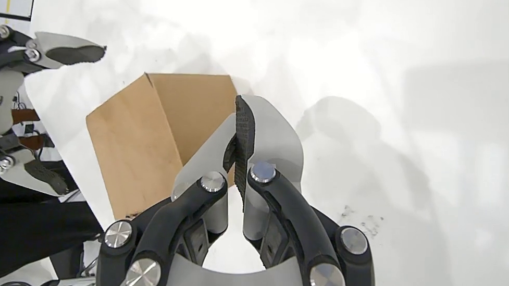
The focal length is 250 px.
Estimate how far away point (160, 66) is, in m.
0.25
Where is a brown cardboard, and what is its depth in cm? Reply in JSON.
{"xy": [145, 133], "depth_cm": 14.6}
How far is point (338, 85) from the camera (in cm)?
15.6
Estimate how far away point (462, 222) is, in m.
0.12
